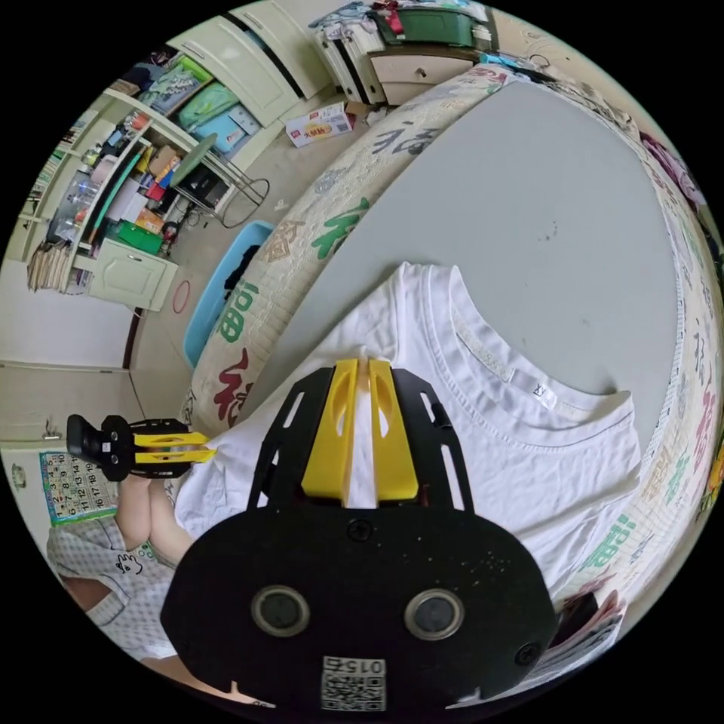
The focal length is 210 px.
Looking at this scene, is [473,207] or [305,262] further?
[305,262]

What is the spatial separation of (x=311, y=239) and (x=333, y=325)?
0.137 metres

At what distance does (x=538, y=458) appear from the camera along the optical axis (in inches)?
5.42

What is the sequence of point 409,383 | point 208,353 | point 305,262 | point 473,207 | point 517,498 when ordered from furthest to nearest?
point 208,353
point 305,262
point 473,207
point 517,498
point 409,383

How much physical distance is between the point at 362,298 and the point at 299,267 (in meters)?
0.111

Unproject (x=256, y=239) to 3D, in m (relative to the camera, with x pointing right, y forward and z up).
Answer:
(-0.348, 0.566, 0.416)

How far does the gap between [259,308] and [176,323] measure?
4.721 ft

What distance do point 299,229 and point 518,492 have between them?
0.397 meters

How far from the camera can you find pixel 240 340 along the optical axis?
259 millimetres

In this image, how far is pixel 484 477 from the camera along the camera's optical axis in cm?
15.2

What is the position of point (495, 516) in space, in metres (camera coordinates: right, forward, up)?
(0.125, 0.145, -0.140)

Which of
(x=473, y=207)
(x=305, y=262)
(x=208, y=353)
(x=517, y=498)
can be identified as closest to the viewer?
(x=517, y=498)

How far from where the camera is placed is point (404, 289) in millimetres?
176

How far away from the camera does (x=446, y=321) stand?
16.6 cm

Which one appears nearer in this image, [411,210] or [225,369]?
[411,210]

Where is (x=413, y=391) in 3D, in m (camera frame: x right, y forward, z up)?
(0.023, 0.093, -0.011)

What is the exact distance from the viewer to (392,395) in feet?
0.301

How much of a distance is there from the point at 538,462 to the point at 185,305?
169.5 cm

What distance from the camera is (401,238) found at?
7.37 inches

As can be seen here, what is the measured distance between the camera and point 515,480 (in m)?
0.143

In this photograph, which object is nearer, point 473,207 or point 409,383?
point 409,383

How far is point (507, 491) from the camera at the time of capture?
0.473 ft

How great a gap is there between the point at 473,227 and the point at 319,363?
0.673 ft
